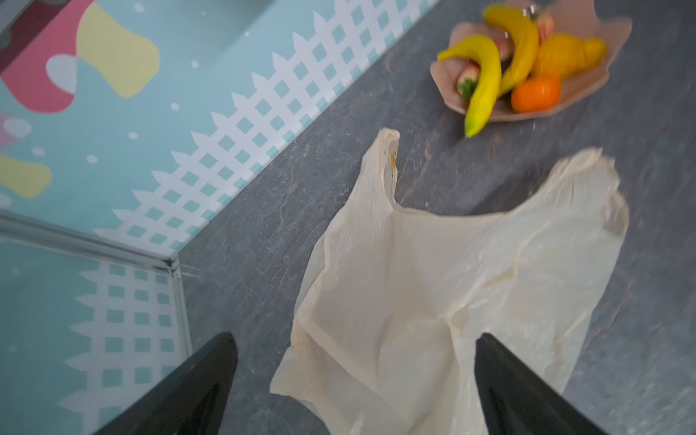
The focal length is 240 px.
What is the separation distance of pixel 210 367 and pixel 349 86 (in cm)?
63.4

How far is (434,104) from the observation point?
481mm

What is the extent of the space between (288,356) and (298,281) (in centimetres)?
11.8

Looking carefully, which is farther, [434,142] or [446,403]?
[434,142]

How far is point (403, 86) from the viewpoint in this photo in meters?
0.534

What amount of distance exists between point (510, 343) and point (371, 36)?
0.672 m

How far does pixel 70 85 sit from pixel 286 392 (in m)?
0.577

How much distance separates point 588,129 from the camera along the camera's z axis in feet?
1.145

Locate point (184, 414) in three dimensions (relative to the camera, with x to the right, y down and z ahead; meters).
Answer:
(-0.048, 0.055, 0.070)

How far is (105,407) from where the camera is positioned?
39.9 cm

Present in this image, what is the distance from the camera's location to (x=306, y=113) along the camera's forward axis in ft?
2.131

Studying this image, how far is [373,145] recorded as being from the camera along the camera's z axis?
457mm

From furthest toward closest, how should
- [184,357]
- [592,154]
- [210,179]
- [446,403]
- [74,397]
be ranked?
[210,179], [184,357], [74,397], [592,154], [446,403]

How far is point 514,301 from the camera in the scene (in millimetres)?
289

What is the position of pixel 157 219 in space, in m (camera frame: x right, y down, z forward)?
(-0.478, 0.017, 0.600)

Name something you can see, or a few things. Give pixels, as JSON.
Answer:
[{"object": "bag", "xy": [433, 283]}]

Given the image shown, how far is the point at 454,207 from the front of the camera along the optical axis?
0.386m

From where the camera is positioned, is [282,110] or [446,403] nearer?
[446,403]
